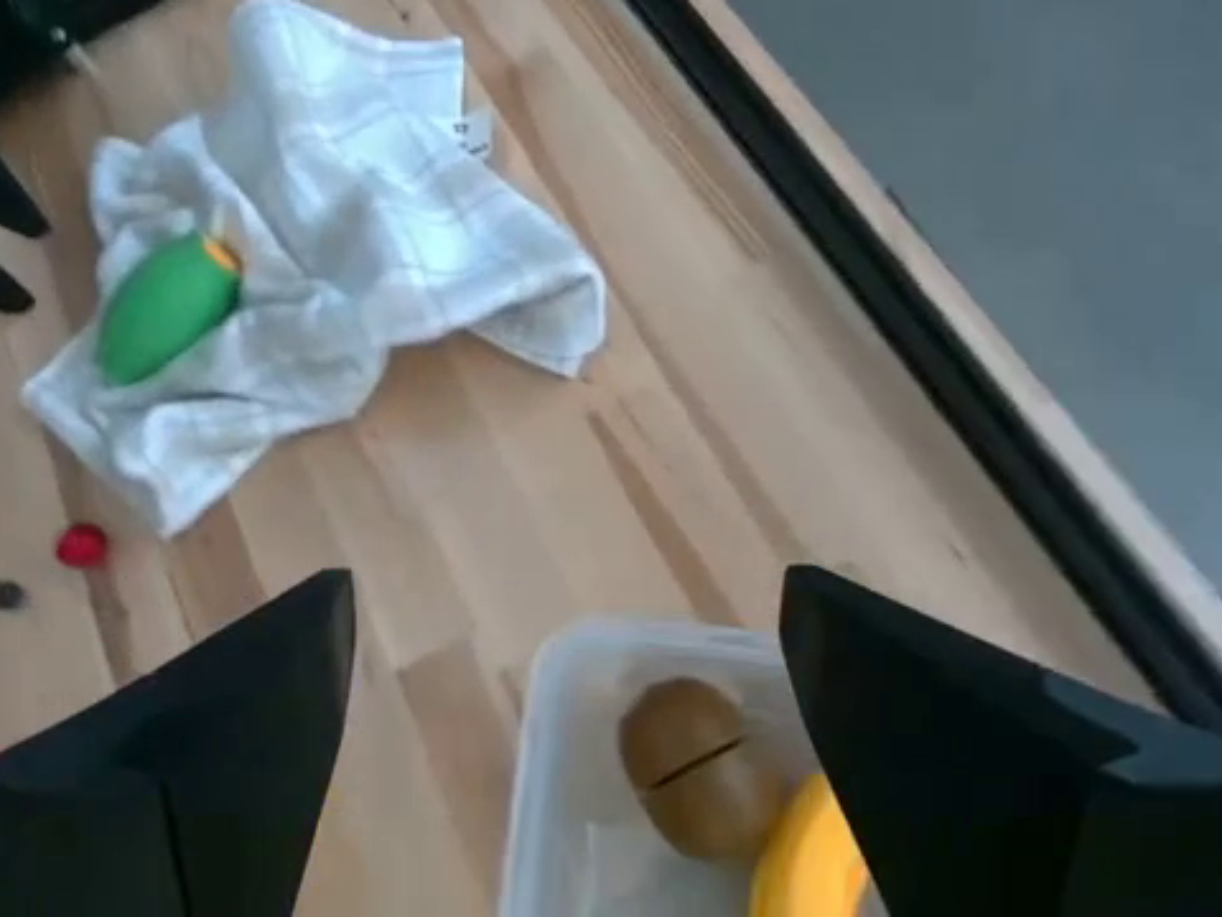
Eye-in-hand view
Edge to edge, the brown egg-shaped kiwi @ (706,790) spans 4.6 centimetres.
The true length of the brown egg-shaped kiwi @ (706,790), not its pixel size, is 7.8 centimetres.
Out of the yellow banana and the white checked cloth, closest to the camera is the yellow banana.
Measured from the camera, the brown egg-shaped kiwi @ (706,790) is 30.4 centimetres away.
